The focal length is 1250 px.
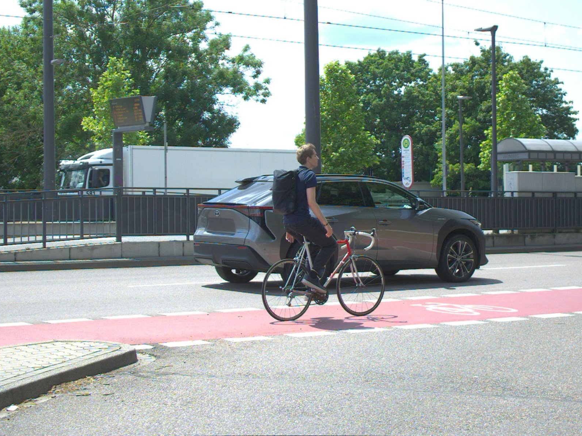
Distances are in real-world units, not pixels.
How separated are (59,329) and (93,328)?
1.15 ft

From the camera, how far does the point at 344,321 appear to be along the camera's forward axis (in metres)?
13.7

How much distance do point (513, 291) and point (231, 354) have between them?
24.3ft

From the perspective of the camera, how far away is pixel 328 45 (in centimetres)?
2486

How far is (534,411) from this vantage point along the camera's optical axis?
8518 mm

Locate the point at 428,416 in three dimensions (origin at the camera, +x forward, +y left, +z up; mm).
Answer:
(8424, -927, -1332)

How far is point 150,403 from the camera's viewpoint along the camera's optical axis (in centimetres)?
877

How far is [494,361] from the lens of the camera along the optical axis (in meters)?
10.9

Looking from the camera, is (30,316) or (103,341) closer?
(103,341)

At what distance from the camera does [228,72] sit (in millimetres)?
71504

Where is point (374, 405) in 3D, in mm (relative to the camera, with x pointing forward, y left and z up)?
(8651, -576, -1294)

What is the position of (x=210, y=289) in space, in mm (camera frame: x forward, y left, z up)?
(17312, 1121, -989)

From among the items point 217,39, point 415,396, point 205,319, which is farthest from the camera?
point 217,39

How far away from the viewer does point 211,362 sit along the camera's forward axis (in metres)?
10.7

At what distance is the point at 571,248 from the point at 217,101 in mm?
44701

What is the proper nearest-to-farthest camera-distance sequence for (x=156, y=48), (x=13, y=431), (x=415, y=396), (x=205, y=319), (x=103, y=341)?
(x=13, y=431)
(x=415, y=396)
(x=103, y=341)
(x=205, y=319)
(x=156, y=48)

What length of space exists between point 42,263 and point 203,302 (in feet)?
18.6

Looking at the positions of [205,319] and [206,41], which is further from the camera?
[206,41]

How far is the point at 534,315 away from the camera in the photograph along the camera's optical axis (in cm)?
1455

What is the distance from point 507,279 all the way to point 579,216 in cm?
955

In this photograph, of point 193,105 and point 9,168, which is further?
point 9,168

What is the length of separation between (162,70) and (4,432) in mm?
65222

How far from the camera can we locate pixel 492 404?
8721 mm
